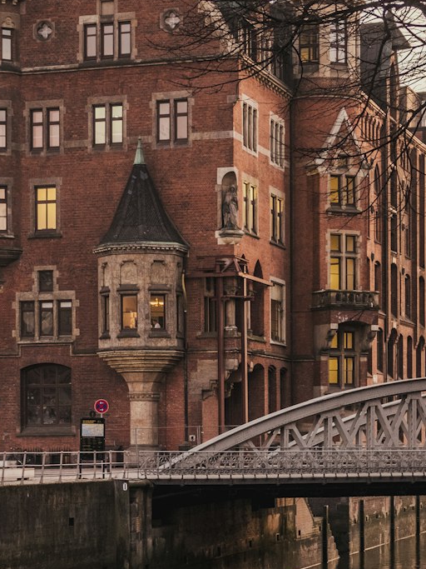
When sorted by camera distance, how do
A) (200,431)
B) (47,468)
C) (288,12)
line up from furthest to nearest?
1. (200,431)
2. (47,468)
3. (288,12)

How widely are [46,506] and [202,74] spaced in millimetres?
30986

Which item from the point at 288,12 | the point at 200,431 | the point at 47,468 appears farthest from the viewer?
the point at 200,431

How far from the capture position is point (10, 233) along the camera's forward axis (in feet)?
195

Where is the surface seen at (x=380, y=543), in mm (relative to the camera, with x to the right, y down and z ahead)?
(7417, 11447, 68202)

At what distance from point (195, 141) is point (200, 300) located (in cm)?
589

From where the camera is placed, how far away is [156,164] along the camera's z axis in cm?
5768

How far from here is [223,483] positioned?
1716 inches

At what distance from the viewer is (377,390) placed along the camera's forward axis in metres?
49.7

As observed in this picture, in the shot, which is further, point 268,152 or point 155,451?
point 268,152

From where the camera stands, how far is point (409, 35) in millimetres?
7779

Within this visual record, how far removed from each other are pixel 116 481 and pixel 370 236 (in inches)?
998

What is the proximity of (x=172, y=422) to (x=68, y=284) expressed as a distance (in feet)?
22.3

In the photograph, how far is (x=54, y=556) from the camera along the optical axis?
38079mm

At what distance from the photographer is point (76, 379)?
57751mm

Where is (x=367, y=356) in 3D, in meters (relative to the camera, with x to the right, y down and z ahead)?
(6.37, 2.95, 63.65)

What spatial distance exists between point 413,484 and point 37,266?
2012 cm

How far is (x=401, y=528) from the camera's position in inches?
2875

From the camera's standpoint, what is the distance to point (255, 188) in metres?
59.2

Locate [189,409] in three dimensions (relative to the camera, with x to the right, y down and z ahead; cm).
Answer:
(-87, 457, 5644)

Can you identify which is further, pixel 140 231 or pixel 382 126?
pixel 140 231

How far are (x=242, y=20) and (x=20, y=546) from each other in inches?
1177

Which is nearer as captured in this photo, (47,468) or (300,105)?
(47,468)
